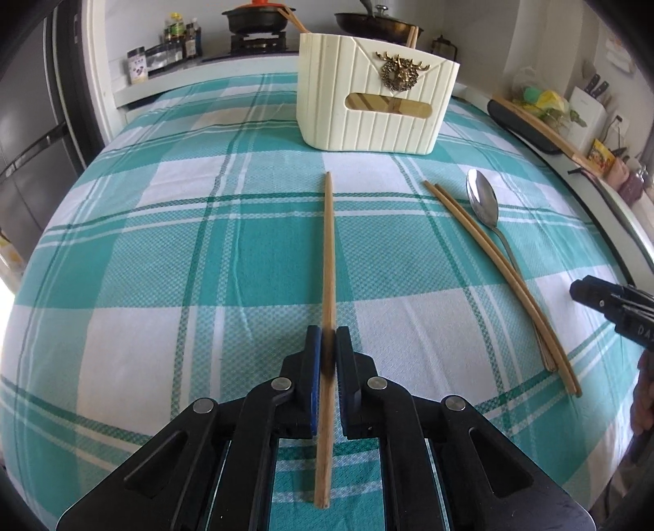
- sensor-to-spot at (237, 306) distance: 5.3 inches
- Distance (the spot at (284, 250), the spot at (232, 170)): 4.4 inches
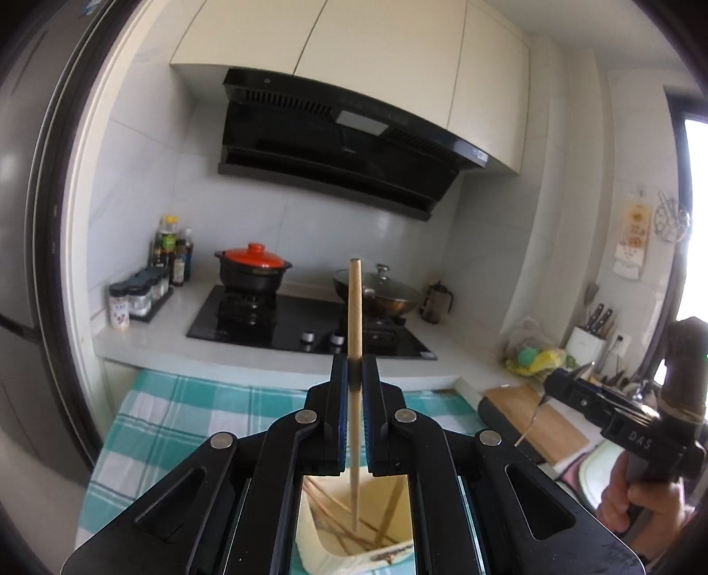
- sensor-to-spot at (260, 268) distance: 29.1 inches
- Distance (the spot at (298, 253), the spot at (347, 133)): 20.5 inches
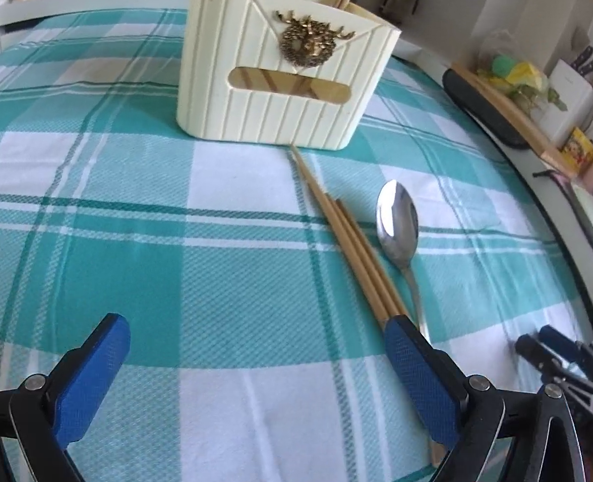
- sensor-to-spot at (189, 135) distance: 8.9 inches
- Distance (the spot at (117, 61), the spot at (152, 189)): 9.2 inches
